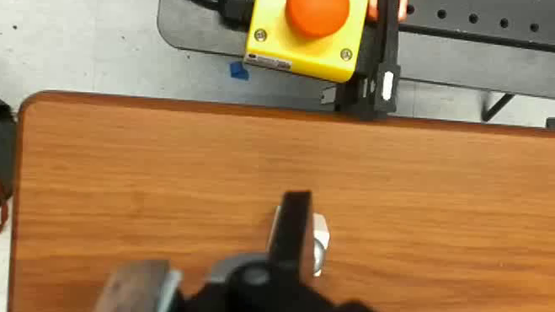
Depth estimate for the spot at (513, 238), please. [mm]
around 483 mm

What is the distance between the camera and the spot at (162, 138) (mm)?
around 456 mm

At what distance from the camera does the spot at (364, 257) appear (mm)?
around 476 mm

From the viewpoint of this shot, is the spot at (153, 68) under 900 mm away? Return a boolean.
false

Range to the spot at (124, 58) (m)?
around 1.17 m

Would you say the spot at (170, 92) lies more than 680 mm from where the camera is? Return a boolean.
true

